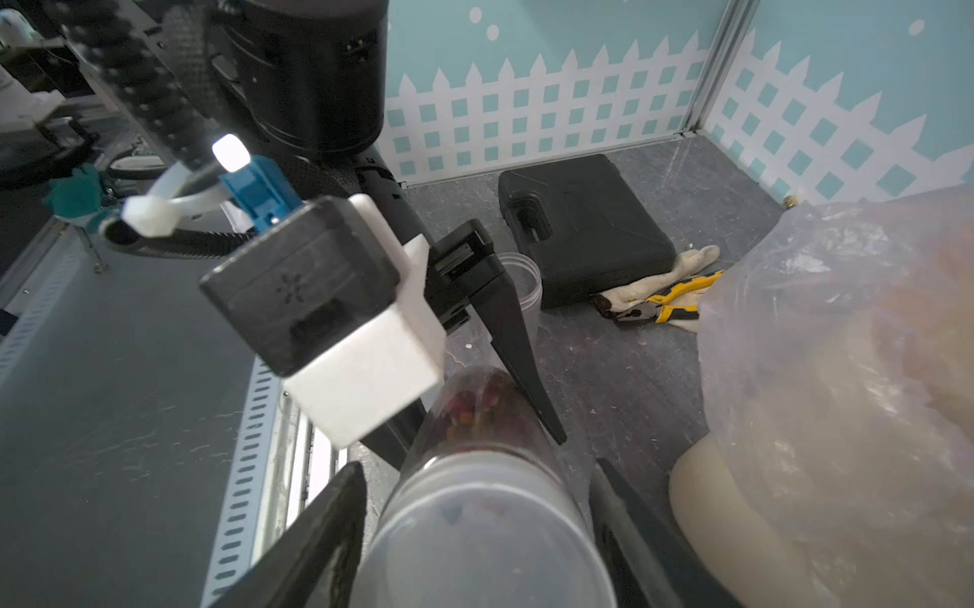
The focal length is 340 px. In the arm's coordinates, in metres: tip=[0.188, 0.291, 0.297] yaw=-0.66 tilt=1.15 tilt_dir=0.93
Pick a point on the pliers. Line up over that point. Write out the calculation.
Pliers: pixel (654, 309)
Where the gripper would land: (494, 564)
Offset right in the picture ≈ 0.212 m
Offset up in the picture ≈ 0.249 m
Picture right, in the arm's axes = (cos(yaw), sin(yaw)) = (cos(-0.66), sin(-0.66)) = (0.790, -0.613)
Picture up, in the arm's axes = (-sin(yaw), cos(yaw)) = (0.613, 0.790)
Move = offset right × picture right + offset up × picture up = 0.212 × (0.790, -0.613) + 0.249 × (0.613, 0.790) = (0.320, 0.067) m
New position = tip + move = (0.188, 0.291) + (0.320, 0.067) = (0.508, 0.358) m
Distance to move = √(0.320² + 0.067²) = 0.327 m
Lined up to begin with (within 0.02 m)? 0.327 ≥ 0.02, so no
